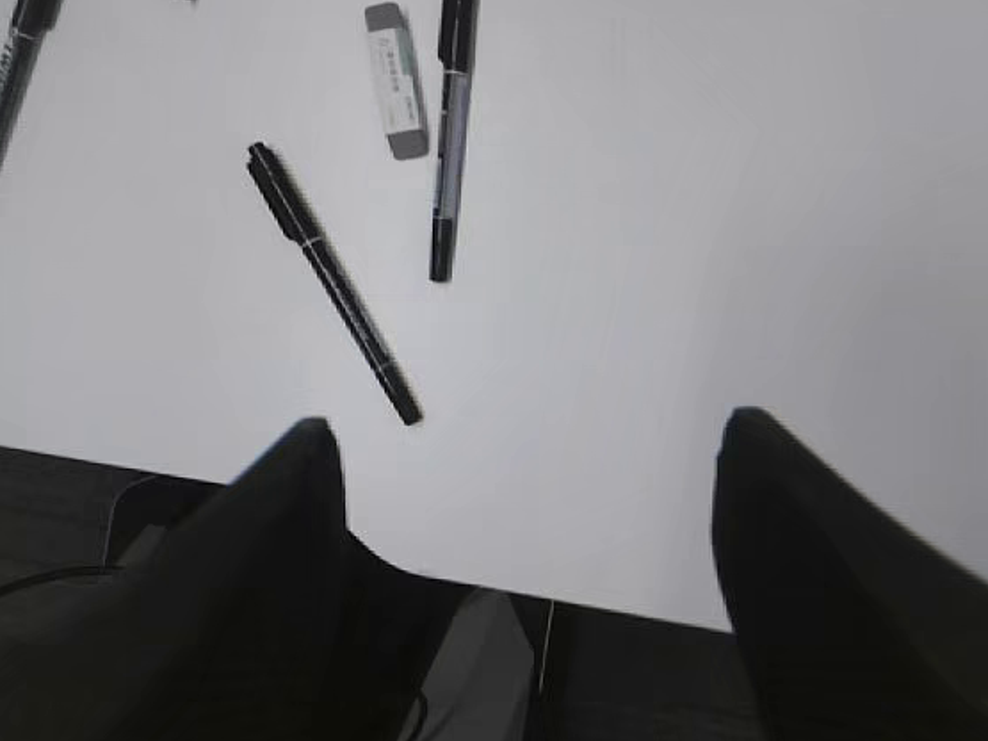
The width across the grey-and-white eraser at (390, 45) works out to 1.9 cm.
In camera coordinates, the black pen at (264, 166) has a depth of 37.7 cm.
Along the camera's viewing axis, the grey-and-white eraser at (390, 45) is 37.3 cm out.
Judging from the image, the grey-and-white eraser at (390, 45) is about 6.5 cm long.
